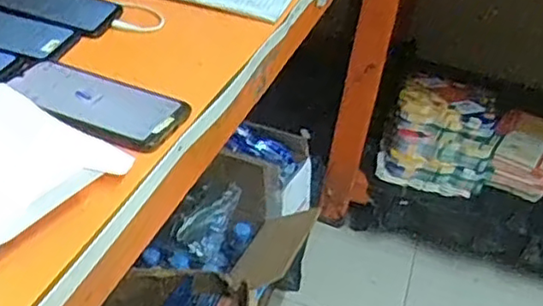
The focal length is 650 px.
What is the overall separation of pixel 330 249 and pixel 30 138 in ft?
3.906

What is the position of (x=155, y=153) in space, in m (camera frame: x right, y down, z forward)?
(-0.097, 0.001, 0.545)

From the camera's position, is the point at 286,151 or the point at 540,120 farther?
the point at 540,120

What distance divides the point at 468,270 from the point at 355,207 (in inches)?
12.06

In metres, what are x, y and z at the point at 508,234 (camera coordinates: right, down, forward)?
(0.574, 0.197, 1.600)

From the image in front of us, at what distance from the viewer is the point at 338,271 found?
1.635 metres

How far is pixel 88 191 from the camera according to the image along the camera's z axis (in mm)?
488

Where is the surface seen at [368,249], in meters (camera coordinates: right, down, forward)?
(0.240, 0.239, 1.629)

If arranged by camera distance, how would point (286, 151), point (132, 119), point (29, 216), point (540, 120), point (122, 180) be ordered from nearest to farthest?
point (29, 216) < point (122, 180) < point (132, 119) < point (286, 151) < point (540, 120)

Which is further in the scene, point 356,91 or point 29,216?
point 356,91

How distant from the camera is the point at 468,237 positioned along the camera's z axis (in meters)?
1.606

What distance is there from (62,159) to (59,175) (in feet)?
0.053

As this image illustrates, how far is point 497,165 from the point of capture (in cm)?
167.2

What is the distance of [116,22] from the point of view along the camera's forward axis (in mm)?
731

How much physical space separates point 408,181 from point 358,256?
22.5 cm

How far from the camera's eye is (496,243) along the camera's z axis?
5.245 ft

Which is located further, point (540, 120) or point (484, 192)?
point (540, 120)

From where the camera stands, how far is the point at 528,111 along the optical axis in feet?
5.964

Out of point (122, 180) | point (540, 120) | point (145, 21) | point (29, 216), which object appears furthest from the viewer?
point (540, 120)

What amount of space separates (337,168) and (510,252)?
461mm

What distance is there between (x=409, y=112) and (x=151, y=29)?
1060 mm

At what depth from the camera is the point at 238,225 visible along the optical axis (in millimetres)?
1185

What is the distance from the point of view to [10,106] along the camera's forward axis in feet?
1.792
